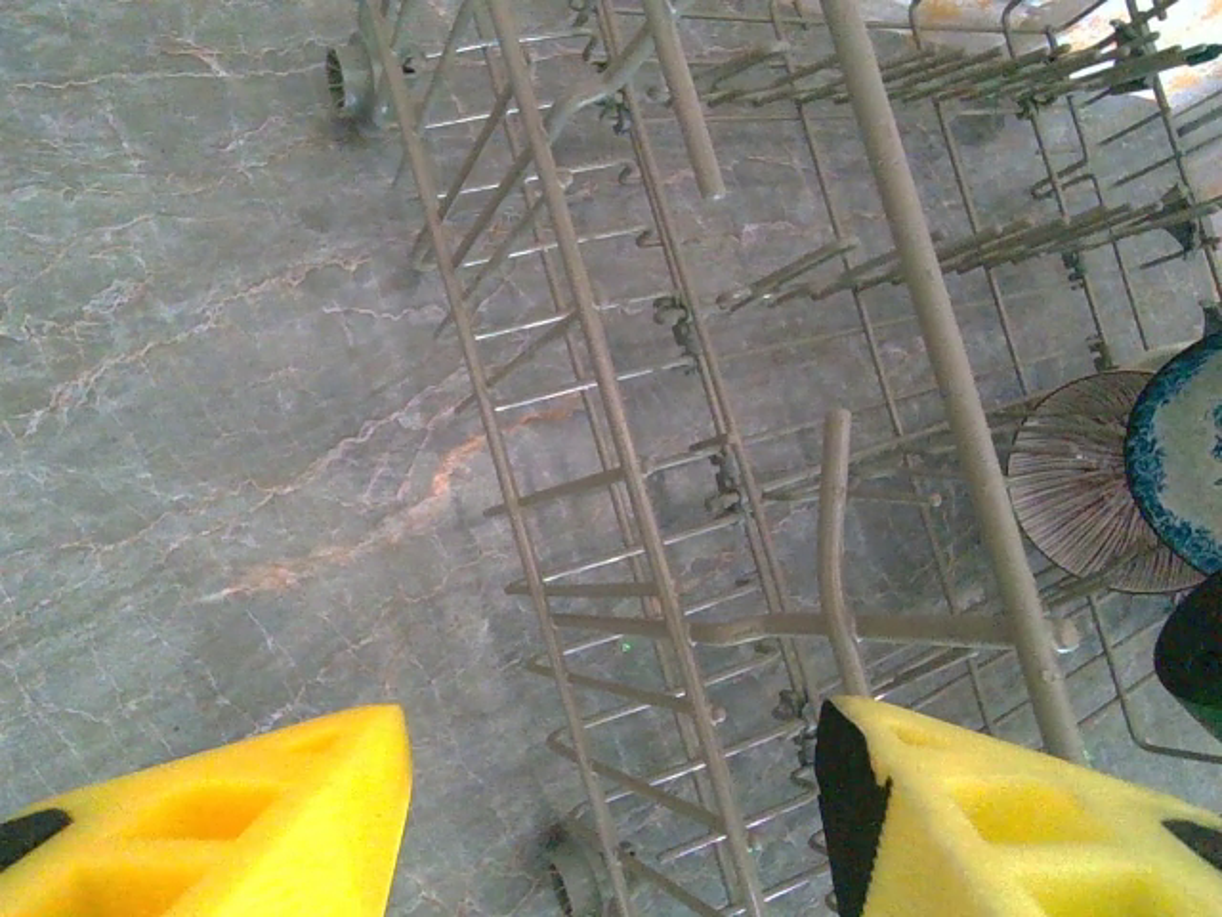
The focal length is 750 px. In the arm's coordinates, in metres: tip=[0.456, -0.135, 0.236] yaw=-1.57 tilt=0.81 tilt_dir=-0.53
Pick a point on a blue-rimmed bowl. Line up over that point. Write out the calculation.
Blue-rimmed bowl: at (1180, 449)
Going straight down, the gripper lands at: (346, 668)
Error right in the image ≈ 0.330 m
Error up in the image ≈ 0.089 m
Image right, in the arm's axes = (cos(yaw), sin(yaw)) = (cos(-1.57), sin(-1.57)) = (0.001, -1.000)
Image up, in the arm's axes = (-sin(yaw), cos(yaw)) = (1.000, 0.001)
Move = error right × image right + error up × image up = 0.330 × (0.001, -1.000) + 0.089 × (1.000, 0.001) = (0.089, -0.330) m
New position = tip + move = (0.456, -0.135) + (0.089, -0.330) = (0.545, -0.465) m
Distance to move = √(0.089² + (-0.330)²) = 0.342 m
Lined up before the move (within 0.02 m)? 0.342 ≥ 0.02, so no
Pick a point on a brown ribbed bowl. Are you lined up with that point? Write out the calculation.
Brown ribbed bowl: at (1075, 478)
Going straight down, the gripper lands at: (346, 668)
Error right in the image ≈ 0.366 m
Error up in the image ≈ 0.092 m
Image right, in the arm's axes = (cos(yaw), sin(yaw)) = (cos(-1.57), sin(-1.57)) = (0.001, -1.000)
Image up, in the arm's axes = (-sin(yaw), cos(yaw)) = (1.000, 0.001)
Move = error right × image right + error up × image up = 0.366 × (0.001, -1.000) + 0.092 × (1.000, 0.001) = (0.092, -0.366) m
New position = tip + move = (0.456, -0.135) + (0.092, -0.366) = (0.548, -0.501) m
Distance to move = √(0.092² + (-0.366)²) = 0.377 m
Lined up (within 0.02 m)? 0.377 ≥ 0.02, so no
